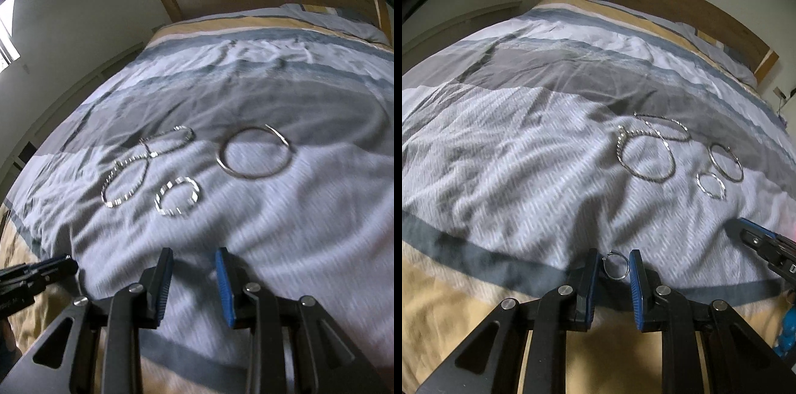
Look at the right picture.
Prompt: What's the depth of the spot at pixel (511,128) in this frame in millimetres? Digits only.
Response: 156

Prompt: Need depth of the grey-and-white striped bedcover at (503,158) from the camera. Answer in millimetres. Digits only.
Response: 136

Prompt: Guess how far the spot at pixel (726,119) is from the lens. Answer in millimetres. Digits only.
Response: 297

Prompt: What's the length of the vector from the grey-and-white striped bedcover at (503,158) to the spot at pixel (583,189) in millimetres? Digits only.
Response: 72

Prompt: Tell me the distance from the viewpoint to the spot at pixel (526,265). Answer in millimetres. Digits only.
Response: 104

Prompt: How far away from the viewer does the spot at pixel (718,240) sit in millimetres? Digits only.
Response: 148

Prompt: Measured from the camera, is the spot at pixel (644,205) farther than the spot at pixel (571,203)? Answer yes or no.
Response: Yes

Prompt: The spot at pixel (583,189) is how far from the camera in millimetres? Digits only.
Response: 132

